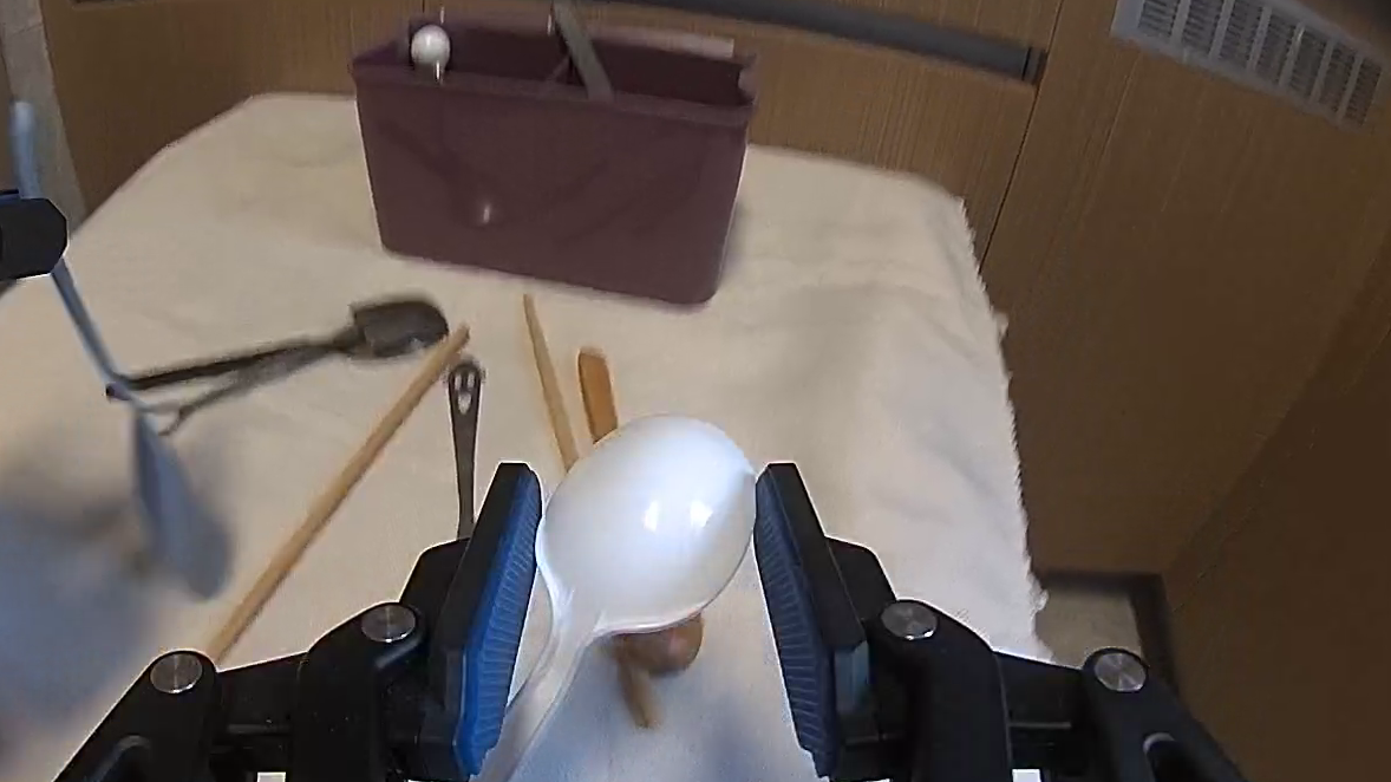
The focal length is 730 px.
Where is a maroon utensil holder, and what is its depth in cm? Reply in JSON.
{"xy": [502, 168], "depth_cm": 32.0}
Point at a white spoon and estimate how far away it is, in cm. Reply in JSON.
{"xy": [646, 529], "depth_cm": 11.1}
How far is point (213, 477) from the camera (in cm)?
24.1
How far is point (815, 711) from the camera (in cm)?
7.2
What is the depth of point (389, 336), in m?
0.31
